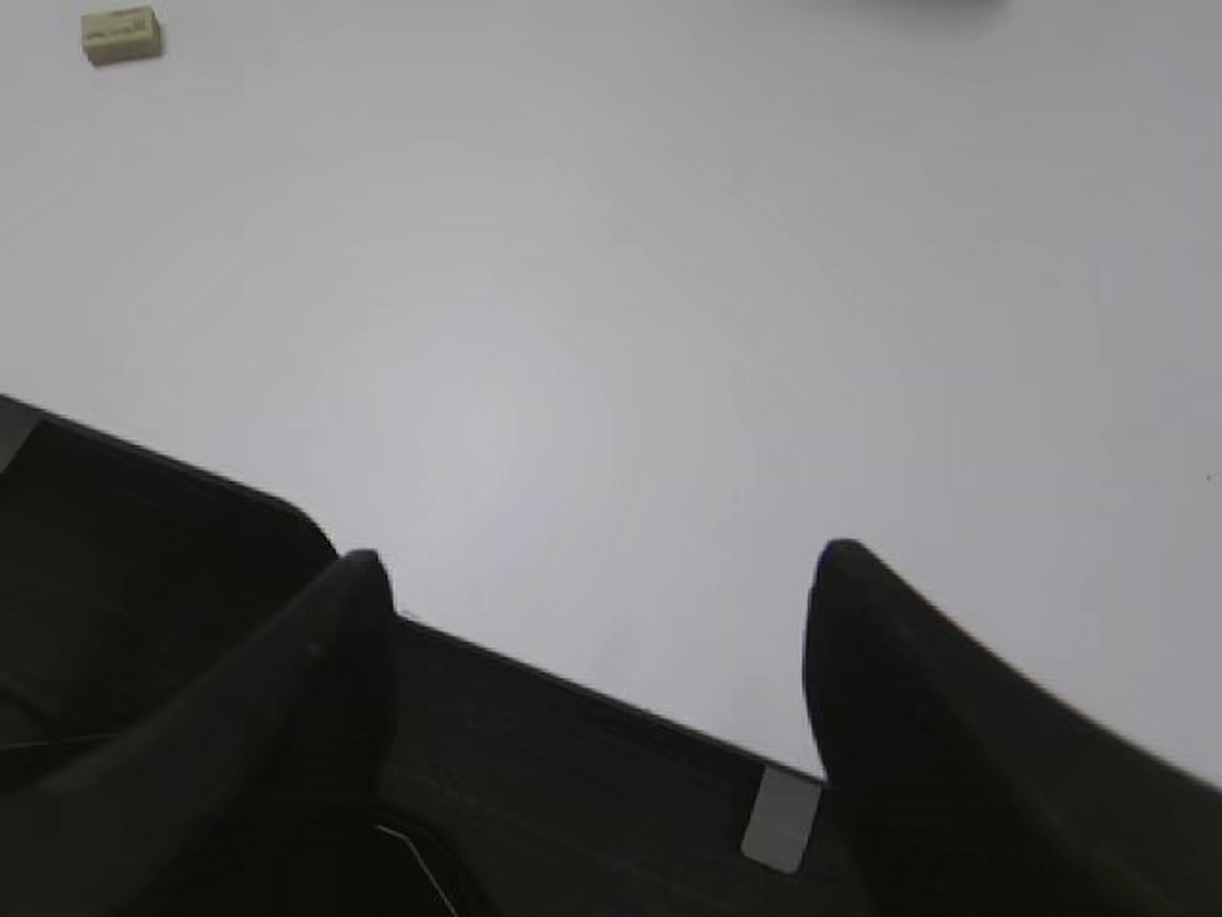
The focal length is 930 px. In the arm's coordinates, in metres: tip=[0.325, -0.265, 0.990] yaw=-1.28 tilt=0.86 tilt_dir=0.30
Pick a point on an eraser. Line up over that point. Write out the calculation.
Eraser: at (121, 31)
Spot straight below the gripper: (603, 832)
Gap right in the image: about -0.212 m
Gap up in the image: about 0.310 m
Image right, in the arm's axes = (cos(yaw), sin(yaw)) = (cos(-1.28), sin(-1.28)) = (0.287, -0.958)
Image up, in the arm's axes = (-sin(yaw), cos(yaw)) = (0.958, 0.287)
Move = gap right * image right + gap up * image up = -0.212 * (0.287, -0.958) + 0.310 * (0.958, 0.287) = (0.236, 0.292) m
Target = tip + move = (0.325, -0.265) + (0.236, 0.292) = (0.561, 0.027) m
Length of the move = sqrt(0.236^2 + 0.292^2) = 0.375 m
Lined up to begin with (within 0.02 m)? 0.375 >= 0.02, so no
